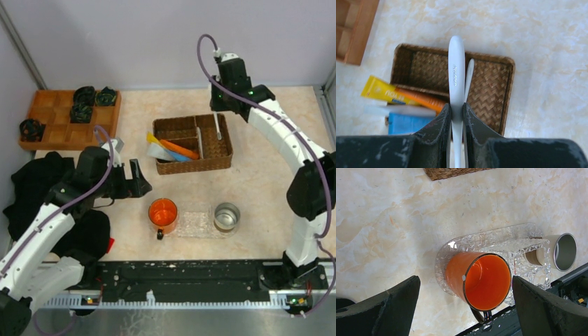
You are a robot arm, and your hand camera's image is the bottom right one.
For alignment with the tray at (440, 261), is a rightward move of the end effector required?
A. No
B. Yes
A
